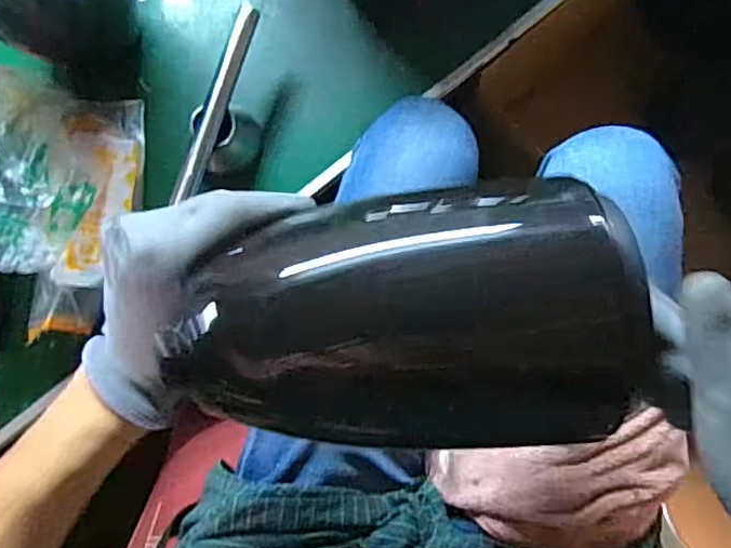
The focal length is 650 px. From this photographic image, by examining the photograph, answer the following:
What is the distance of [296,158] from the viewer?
58.3 cm

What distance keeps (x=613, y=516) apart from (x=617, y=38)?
2.434 ft

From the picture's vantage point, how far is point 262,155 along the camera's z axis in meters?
0.579

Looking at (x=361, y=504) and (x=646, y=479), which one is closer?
(x=646, y=479)

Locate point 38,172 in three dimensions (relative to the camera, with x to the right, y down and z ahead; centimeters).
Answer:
(-24.7, -7.7, 48.4)

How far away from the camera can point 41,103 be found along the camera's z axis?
509mm

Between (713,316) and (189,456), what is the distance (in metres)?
0.542

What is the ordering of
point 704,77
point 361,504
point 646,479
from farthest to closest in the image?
1. point 704,77
2. point 361,504
3. point 646,479

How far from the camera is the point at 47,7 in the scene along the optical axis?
1.507 ft

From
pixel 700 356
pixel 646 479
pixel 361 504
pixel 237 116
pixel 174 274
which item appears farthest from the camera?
pixel 237 116

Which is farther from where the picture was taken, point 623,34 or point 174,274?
point 623,34

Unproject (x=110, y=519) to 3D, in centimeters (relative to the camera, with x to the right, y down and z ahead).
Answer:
(-24.2, 23.1, 64.0)

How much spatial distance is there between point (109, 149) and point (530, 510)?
437 mm

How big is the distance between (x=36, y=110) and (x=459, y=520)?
46.3cm

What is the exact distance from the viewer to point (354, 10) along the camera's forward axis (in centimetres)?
57.6

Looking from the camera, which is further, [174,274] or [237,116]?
[237,116]

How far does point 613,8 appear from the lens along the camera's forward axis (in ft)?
3.039

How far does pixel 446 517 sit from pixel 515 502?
72mm

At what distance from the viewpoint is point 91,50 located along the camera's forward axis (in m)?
0.508

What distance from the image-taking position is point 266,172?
22.80 inches

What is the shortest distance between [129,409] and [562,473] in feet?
0.960

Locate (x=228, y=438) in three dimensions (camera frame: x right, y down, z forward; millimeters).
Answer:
(-137, 162, 667)

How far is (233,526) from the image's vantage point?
48.3 centimetres
